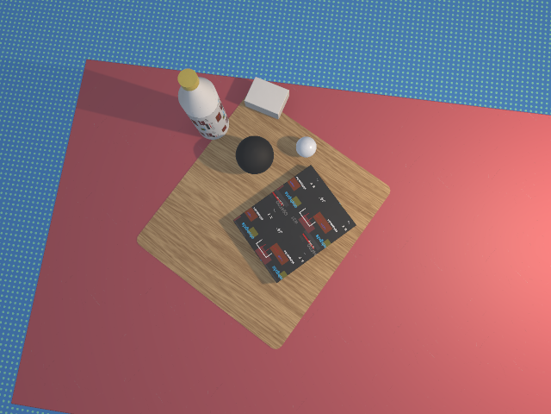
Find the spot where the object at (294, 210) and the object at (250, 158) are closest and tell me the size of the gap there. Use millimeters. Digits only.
40
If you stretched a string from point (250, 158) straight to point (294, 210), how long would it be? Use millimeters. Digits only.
129
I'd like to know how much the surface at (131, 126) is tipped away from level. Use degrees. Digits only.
0
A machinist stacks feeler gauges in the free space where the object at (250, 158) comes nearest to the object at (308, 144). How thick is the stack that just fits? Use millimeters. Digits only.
45
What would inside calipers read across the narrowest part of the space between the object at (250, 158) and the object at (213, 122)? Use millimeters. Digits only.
47
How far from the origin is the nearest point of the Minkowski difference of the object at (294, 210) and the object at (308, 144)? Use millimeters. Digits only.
16
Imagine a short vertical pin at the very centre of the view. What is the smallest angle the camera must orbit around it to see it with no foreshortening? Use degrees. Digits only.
82
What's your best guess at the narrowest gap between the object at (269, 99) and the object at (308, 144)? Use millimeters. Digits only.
63
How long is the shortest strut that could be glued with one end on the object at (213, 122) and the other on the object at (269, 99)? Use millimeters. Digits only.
43
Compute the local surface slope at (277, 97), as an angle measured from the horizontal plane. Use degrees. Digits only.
0
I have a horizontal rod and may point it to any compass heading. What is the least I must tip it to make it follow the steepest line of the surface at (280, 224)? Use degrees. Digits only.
0
